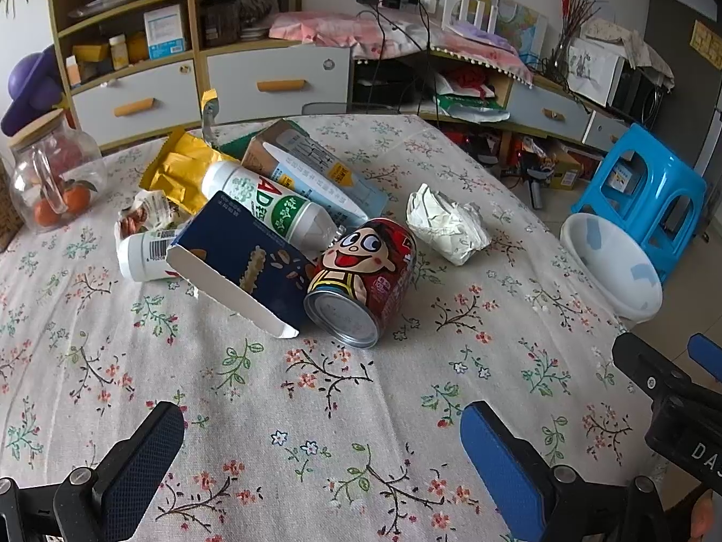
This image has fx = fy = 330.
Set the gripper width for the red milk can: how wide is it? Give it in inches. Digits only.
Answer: 2.3
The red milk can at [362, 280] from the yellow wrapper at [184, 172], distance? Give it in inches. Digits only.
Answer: 7.9
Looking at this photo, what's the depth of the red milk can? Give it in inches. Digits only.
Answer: 7.4
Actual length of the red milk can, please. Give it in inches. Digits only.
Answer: 3.5
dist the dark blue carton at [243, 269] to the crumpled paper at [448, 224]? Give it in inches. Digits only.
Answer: 6.4
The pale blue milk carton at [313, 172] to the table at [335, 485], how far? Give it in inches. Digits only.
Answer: 8.5
